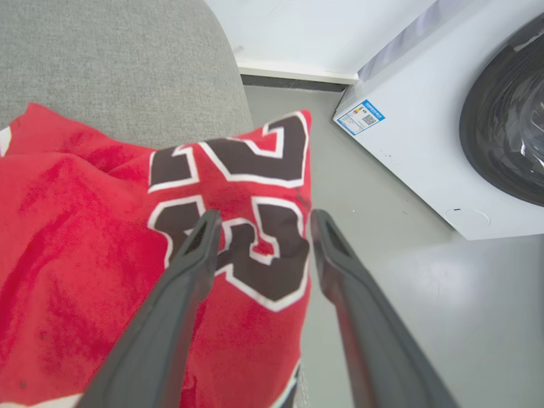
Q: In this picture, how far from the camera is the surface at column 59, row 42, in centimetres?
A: 17.5 cm
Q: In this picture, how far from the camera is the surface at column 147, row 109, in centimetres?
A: 19.5 cm
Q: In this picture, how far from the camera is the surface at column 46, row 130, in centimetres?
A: 14.4 cm
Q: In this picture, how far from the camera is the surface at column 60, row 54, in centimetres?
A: 17.4 cm
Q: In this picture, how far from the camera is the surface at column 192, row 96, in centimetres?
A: 21.7 cm
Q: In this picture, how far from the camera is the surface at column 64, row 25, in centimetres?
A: 18.0 cm
